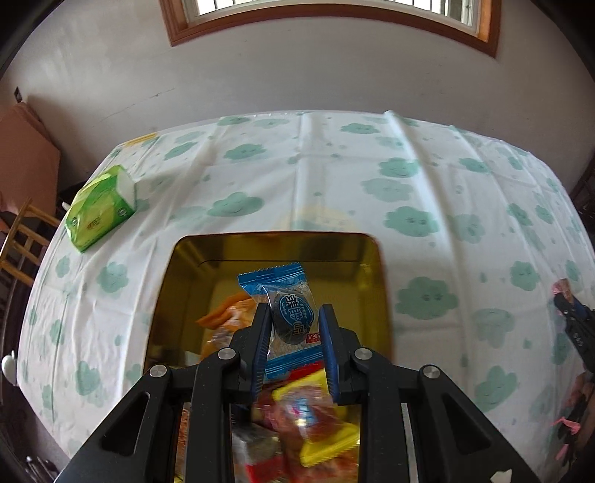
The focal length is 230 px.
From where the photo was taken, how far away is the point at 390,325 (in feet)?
0.44

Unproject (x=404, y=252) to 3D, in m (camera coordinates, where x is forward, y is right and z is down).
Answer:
(0.221, 0.112, 0.011)

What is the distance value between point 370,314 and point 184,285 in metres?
0.17

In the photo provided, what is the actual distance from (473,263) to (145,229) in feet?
1.37

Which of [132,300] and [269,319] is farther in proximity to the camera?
[132,300]

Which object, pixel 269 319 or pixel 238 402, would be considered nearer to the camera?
pixel 238 402

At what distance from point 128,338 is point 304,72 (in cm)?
111.5

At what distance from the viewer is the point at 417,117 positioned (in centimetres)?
92.5

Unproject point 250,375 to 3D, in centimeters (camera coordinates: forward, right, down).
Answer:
(6.5, -1.6, 4.4)

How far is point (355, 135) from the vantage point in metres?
0.35

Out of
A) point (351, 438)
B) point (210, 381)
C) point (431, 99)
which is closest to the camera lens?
point (210, 381)

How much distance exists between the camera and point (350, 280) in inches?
8.25

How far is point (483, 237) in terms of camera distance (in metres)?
0.22

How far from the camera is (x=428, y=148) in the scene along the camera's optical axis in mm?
328

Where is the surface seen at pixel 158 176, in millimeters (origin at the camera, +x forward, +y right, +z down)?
(338, -244, -117)

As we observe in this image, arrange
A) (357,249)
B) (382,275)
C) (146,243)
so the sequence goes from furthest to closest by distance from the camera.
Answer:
(146,243) > (357,249) > (382,275)

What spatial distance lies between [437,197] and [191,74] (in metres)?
1.20

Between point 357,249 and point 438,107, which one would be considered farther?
point 438,107

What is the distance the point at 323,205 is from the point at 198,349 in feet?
0.67

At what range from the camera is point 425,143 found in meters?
0.34

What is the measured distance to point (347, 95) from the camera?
0.91 m

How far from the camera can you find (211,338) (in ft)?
0.52

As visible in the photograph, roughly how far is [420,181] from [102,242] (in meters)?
0.48
